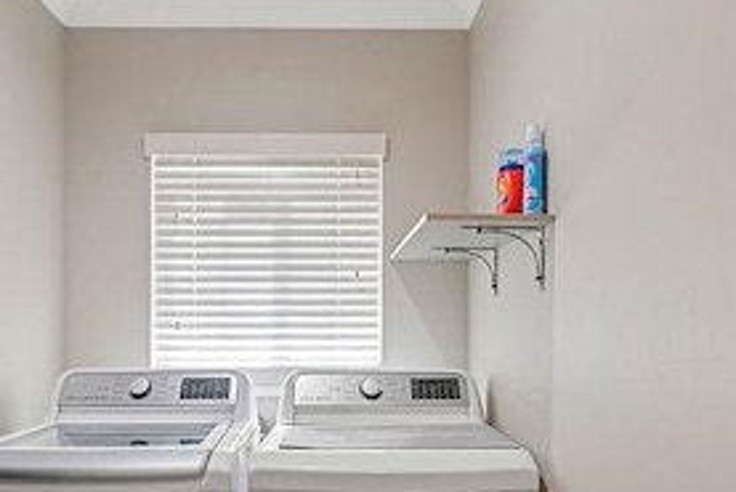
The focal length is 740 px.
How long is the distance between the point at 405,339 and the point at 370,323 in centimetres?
15

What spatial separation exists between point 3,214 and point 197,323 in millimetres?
840

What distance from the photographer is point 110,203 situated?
9.44ft

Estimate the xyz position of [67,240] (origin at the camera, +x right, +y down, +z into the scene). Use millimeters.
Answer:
(-1160, -11, 2840)

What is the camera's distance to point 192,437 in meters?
2.22

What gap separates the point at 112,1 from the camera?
9.38ft

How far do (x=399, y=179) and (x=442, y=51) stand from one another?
0.51 metres

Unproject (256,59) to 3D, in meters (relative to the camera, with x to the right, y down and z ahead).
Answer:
(-0.43, -0.70, 2.93)

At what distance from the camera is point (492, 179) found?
2495 mm

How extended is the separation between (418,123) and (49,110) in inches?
53.8

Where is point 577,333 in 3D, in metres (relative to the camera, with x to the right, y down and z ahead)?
(0.44, 0.19, 1.58)

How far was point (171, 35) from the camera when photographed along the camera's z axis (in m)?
2.92

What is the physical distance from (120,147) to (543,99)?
1700 millimetres

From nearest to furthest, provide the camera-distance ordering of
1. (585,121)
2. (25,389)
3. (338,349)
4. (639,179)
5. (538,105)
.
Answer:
1. (639,179)
2. (585,121)
3. (538,105)
4. (25,389)
5. (338,349)

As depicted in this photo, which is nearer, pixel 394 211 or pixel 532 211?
pixel 532 211

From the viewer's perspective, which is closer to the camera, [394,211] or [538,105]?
[538,105]

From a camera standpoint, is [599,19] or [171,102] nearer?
[599,19]

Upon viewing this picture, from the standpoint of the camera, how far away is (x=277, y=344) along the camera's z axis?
2867 millimetres

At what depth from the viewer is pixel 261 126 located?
9.54 feet

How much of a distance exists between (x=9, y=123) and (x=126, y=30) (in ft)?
2.41

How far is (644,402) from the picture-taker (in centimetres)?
124

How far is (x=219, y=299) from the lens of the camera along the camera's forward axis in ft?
9.43

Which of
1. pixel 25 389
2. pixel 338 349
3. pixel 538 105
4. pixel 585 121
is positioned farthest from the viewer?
pixel 338 349
